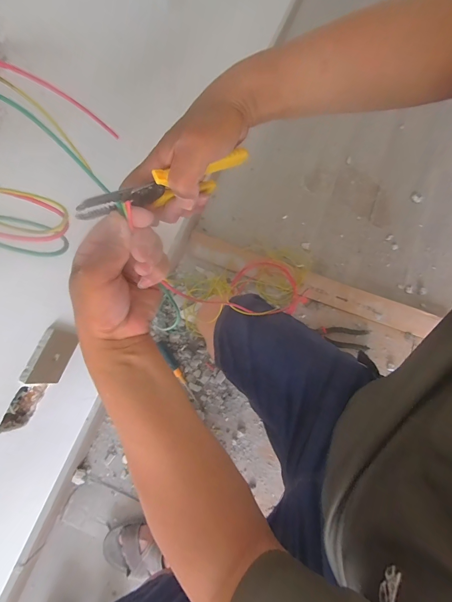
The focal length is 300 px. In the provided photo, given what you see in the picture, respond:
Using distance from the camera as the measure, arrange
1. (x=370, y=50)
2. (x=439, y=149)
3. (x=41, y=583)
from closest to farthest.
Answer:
(x=370, y=50) < (x=41, y=583) < (x=439, y=149)

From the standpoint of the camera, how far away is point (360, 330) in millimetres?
825

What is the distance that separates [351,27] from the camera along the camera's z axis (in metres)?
0.23

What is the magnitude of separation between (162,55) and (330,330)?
73.1 cm

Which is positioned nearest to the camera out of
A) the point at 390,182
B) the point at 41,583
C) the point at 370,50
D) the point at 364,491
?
the point at 370,50

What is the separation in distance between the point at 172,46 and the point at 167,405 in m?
0.62

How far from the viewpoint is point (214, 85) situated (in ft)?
0.80

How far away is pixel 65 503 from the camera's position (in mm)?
714

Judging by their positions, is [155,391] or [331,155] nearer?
[155,391]

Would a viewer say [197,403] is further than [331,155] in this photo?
No

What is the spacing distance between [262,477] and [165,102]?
35.09 inches

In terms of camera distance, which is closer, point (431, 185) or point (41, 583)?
point (41, 583)

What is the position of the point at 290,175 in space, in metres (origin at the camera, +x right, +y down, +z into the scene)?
(0.207, -0.402, 0.944)

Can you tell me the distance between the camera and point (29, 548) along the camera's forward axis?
0.66 meters

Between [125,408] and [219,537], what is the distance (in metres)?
0.12

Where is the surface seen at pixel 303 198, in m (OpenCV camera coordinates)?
(0.247, -0.324, 0.936)

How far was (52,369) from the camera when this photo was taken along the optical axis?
475mm

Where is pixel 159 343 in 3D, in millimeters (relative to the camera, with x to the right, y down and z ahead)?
(-178, 116, 795)

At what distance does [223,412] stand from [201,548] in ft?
1.88

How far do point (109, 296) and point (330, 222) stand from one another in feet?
2.73

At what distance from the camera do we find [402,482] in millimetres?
240

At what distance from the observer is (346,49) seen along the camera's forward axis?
22.8 centimetres

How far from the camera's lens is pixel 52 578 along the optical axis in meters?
0.70
